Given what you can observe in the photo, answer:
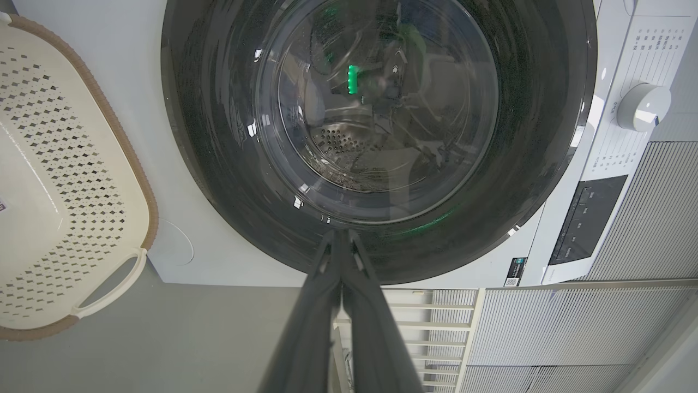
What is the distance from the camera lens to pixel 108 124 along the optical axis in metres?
0.32

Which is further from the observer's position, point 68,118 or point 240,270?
point 240,270

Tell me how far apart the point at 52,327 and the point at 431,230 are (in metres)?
0.43

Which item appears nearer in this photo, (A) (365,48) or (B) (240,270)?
(A) (365,48)

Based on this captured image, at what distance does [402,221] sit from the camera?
0.37m

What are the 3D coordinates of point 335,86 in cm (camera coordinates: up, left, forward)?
(13.1, 1.3, 33.2)

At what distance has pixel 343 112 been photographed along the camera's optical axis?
13.67 inches

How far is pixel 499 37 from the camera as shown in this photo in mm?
257

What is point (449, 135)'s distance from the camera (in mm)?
337

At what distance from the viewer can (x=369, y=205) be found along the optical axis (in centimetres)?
38.8

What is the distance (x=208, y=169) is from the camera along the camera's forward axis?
1.099 feet

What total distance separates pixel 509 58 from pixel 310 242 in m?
0.32

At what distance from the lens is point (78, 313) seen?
0.878 feet

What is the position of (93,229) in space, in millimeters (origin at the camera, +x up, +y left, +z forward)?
(-53, 354, 360)

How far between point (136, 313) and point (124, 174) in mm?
287

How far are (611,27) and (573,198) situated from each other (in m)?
0.20

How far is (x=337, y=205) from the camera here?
1.302 ft

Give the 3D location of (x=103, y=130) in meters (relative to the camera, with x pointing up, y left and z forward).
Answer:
(0.078, 0.305, 0.324)

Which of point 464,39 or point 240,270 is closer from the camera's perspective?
point 464,39

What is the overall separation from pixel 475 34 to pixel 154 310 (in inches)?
27.40

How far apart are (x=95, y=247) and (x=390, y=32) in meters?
0.46
